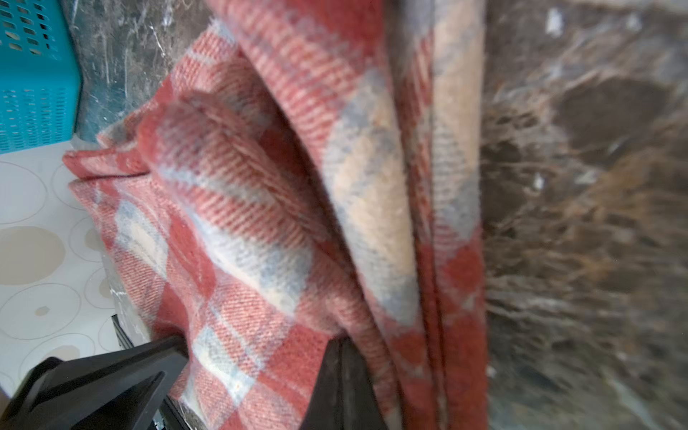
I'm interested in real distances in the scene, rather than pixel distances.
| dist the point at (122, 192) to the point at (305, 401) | 17.5 centimetres |
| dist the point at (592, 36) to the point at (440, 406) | 10.1 centimetres |
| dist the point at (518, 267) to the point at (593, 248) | 1.6 centimetres |
